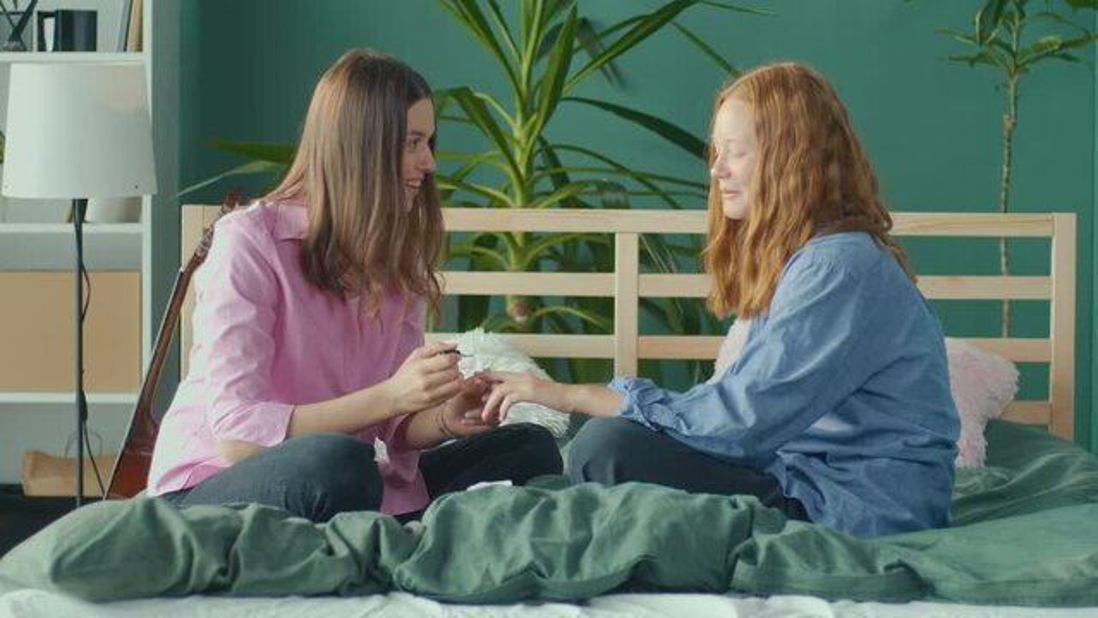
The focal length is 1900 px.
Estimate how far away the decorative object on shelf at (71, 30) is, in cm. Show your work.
Endpoints: (36, 30), (98, 30)
True span ~ 13.7 cm
Span in the image = 98 - 36 = 62 px
Distance from the camera = focal length * true span / span in the image = 1900 * 13.7 / 62 = 419.8 cm
